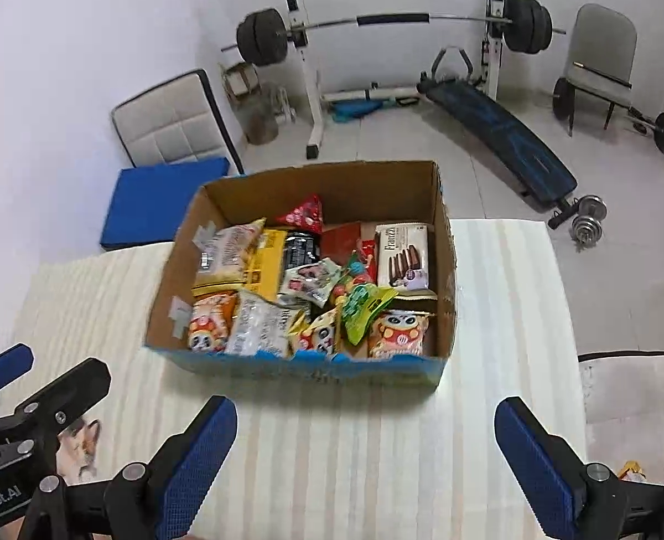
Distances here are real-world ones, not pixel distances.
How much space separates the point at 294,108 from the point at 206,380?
6.840 feet

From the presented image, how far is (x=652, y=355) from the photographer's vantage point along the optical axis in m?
0.52

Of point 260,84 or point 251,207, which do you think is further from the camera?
point 260,84

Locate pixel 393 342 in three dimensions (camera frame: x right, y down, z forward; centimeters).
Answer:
(6.4, 7.5, 34.8)

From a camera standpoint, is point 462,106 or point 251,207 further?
point 462,106

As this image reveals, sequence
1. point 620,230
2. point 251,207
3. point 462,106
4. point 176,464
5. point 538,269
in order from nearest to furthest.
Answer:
point 176,464
point 538,269
point 251,207
point 620,230
point 462,106

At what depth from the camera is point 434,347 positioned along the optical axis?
1.196ft

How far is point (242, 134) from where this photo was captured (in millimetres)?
1978

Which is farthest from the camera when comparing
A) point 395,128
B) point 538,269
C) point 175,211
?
point 395,128

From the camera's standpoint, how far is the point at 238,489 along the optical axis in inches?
13.32

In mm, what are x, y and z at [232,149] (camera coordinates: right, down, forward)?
(-350, -421, 1101)

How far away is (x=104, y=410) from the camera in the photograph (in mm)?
435

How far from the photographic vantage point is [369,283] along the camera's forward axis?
379 mm

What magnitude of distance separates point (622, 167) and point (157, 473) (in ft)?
7.36

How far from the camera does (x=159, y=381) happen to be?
0.44 m

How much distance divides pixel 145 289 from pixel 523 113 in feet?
7.10

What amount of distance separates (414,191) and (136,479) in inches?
17.13

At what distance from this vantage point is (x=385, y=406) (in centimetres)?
36.2

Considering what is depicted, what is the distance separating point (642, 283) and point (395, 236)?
1373 millimetres

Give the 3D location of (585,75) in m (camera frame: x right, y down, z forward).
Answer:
(1.343, -1.142, 1.268)

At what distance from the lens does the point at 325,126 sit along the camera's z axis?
6.461 feet

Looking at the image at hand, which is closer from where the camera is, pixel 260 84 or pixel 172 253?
pixel 172 253

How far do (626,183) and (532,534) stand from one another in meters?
1.91
